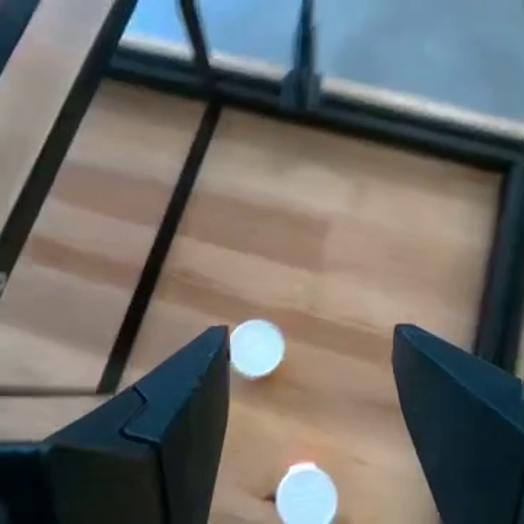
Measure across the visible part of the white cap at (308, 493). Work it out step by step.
Physical span ≈ 2.6 cm
Endpoints: (277, 493), (336, 493)
Apparent span = 336 - 277 = 59 px
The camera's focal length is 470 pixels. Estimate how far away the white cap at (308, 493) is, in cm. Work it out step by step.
Distance = focal length × physical span / apparent span = 470 × 2.6 / 59 = 20.7 cm
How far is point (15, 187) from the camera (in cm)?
15.7
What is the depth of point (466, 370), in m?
0.080
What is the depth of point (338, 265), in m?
0.298
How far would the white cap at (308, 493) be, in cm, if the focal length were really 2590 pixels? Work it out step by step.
Distance = focal length × physical span / apparent span = 2590 × 2.6 / 59 = 114.1 cm
